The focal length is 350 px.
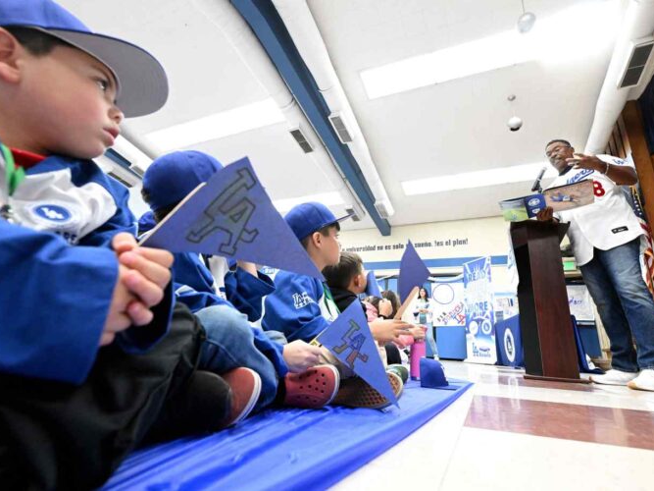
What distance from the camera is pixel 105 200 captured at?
46 centimetres

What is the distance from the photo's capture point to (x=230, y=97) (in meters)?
3.10

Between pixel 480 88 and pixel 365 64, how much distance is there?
3.31ft

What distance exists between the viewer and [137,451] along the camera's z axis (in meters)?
0.49

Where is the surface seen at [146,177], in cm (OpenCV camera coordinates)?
(-40, -15, 78)

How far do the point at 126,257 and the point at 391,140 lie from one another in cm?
366

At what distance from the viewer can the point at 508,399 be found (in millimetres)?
1047

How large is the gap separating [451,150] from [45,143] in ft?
12.7

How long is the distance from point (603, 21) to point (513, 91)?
0.72 meters

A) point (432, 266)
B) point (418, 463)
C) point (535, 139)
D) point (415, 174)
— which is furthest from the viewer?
point (432, 266)

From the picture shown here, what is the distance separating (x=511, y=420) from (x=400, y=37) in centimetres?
250

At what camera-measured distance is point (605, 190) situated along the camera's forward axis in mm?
1798

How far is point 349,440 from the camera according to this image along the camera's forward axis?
503 mm

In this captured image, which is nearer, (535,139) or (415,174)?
(535,139)

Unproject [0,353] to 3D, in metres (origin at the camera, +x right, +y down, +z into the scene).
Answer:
(-0.22, 0.07, 0.24)

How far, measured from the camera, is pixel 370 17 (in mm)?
2292

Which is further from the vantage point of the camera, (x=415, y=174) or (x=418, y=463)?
(x=415, y=174)

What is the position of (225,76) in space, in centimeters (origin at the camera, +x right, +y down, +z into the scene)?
(-81, -135, 282)

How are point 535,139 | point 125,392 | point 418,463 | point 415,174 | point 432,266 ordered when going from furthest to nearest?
point 432,266, point 415,174, point 535,139, point 418,463, point 125,392

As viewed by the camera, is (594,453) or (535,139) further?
(535,139)

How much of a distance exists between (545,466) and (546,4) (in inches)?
106

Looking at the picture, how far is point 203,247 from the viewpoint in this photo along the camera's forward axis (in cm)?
33

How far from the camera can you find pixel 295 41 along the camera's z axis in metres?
2.27
